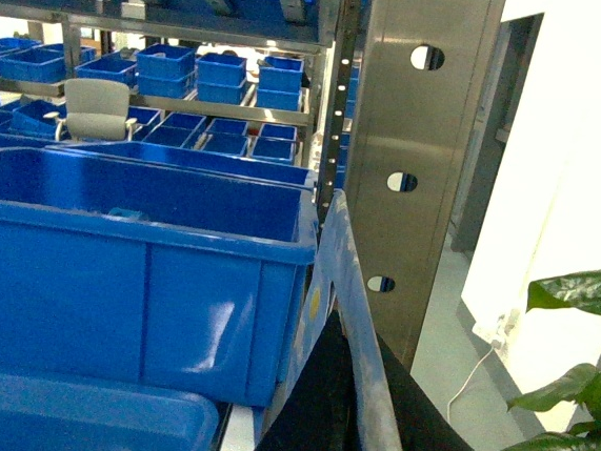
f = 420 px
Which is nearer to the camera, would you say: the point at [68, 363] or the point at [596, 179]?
point at [68, 363]
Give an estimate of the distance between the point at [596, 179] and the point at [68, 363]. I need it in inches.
56.0
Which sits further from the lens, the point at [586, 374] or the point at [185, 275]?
point at [586, 374]
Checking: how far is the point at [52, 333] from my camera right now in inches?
15.3
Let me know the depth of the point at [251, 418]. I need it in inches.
16.0
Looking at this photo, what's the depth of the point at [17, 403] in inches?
15.1
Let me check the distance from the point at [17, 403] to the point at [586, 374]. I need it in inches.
43.0
